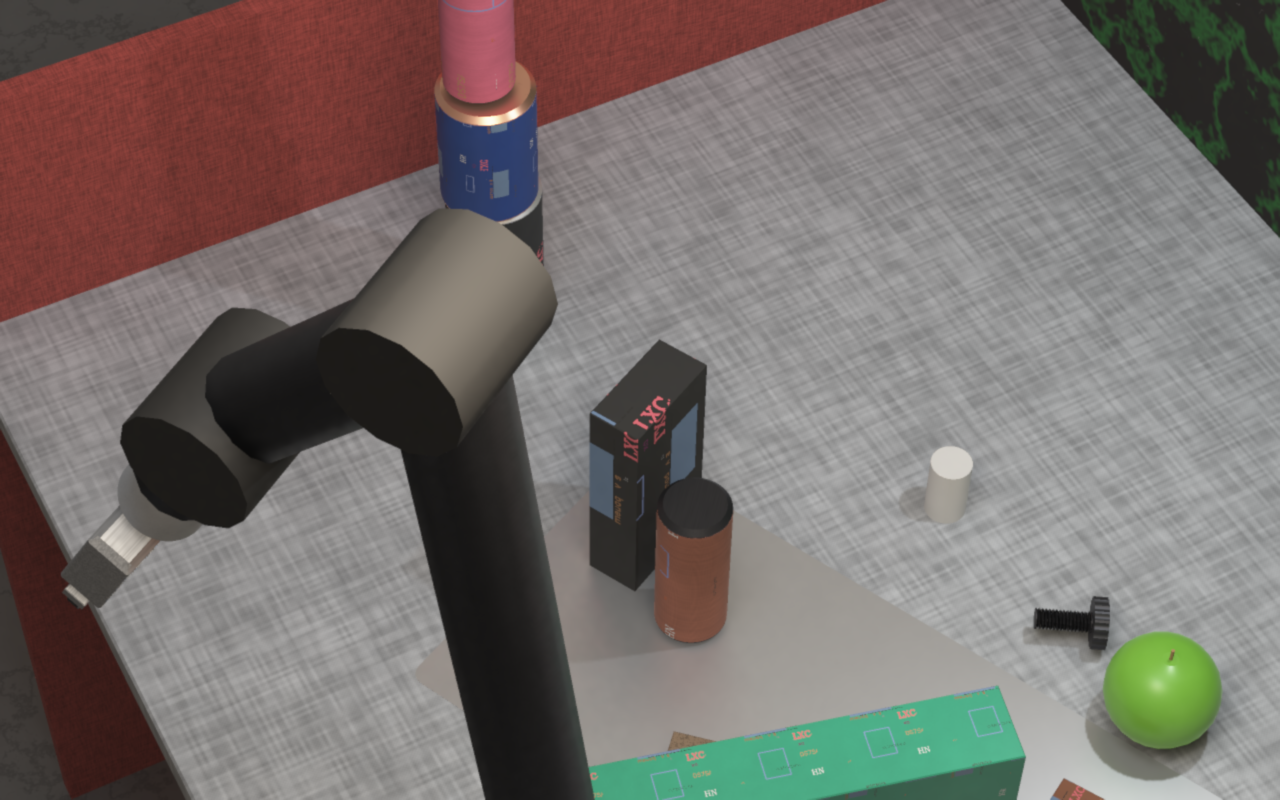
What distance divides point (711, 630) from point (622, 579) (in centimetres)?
8.2

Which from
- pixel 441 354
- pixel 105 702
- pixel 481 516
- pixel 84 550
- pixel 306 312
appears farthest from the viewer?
pixel 105 702

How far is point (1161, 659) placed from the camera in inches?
76.20

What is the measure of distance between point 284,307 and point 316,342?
95.7 centimetres

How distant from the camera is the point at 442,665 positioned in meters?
2.016

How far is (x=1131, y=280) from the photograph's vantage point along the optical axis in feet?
7.430

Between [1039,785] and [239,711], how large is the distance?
565 millimetres

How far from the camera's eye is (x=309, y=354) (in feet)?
4.237

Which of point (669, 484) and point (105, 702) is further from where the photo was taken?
point (105, 702)

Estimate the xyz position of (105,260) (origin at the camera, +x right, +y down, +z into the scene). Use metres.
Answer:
(-0.424, -0.111, 2.229)

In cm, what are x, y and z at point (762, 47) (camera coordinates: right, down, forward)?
(10.6, -30.6, 243.5)

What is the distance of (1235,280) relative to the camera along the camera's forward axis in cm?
226.6

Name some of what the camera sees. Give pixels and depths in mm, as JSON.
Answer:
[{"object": "box", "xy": [642, 457], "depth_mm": 1946}]

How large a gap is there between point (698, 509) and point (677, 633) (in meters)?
0.123

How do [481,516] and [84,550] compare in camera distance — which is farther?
[84,550]

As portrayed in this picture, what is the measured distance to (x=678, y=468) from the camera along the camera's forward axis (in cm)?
201.6

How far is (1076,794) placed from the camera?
1.926 m

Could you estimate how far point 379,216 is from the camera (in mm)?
2300
